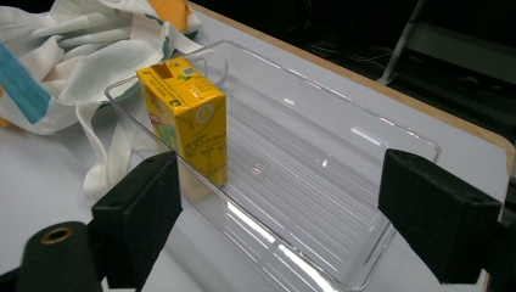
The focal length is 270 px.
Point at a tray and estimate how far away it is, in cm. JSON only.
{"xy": [391, 129], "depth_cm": 25.7}
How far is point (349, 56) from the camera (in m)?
1.847
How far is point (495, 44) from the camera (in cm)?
136.7
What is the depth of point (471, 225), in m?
0.063
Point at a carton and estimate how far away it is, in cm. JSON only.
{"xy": [189, 128], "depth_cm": 18.5}
